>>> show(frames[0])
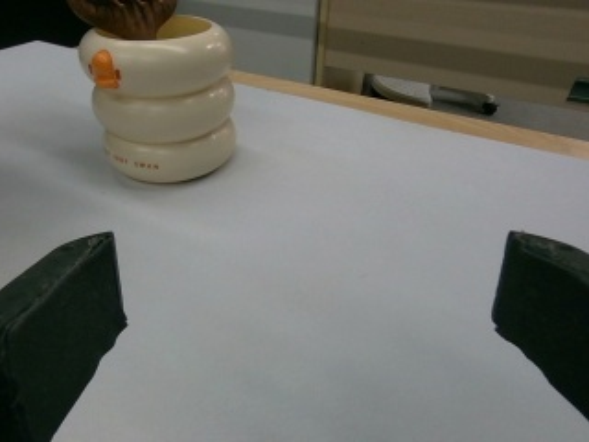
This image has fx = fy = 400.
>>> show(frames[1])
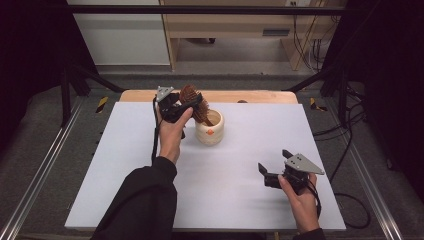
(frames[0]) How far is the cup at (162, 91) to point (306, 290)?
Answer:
0.151 meters
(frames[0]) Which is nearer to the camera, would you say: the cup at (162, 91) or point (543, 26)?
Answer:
The cup at (162, 91)
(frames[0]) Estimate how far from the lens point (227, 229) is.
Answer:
0.254 meters
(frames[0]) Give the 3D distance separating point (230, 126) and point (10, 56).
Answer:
0.429 meters
